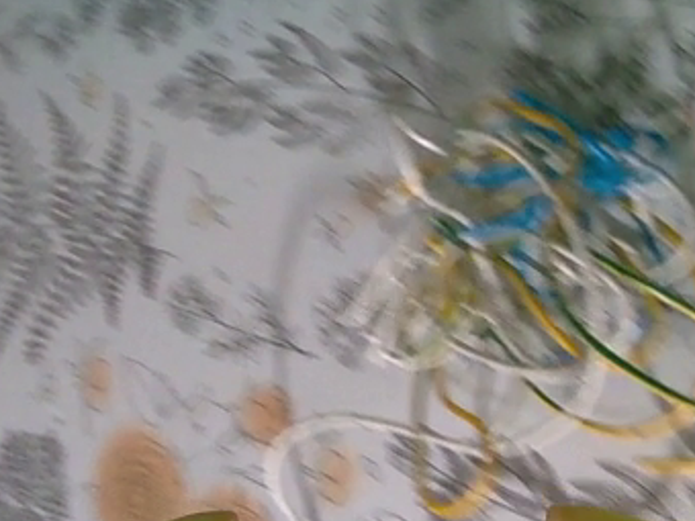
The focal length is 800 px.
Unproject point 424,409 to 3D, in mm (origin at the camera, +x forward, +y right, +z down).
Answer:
(199, 19, 37)

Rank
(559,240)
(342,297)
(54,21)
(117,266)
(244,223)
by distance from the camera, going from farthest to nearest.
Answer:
1. (54,21)
2. (117,266)
3. (244,223)
4. (342,297)
5. (559,240)

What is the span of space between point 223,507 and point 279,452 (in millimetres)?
26

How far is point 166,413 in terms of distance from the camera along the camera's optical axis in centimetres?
24.9

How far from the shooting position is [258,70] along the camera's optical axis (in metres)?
0.239

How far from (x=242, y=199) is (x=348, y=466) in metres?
0.084

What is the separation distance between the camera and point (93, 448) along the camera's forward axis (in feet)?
0.874

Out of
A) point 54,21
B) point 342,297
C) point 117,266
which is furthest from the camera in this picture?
point 54,21

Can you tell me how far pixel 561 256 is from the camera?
18.2cm

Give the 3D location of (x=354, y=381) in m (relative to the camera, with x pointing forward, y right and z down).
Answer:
(0.211, 0.002, 0.032)

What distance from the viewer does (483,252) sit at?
19.3cm

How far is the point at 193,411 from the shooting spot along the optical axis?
0.796 ft

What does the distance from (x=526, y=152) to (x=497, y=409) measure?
61 mm

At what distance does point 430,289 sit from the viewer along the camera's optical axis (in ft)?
0.657

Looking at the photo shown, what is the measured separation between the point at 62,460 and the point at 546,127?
19.5cm

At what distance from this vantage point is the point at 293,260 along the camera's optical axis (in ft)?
0.739

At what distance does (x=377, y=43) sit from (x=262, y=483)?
0.411ft

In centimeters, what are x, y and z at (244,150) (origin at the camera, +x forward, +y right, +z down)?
(23.9, -3.1, -3.3)

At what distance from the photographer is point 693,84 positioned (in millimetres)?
168

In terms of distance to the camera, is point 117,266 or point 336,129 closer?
point 336,129

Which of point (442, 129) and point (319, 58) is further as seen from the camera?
point (319, 58)

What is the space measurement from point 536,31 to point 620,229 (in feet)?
0.173

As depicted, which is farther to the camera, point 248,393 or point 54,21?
point 54,21
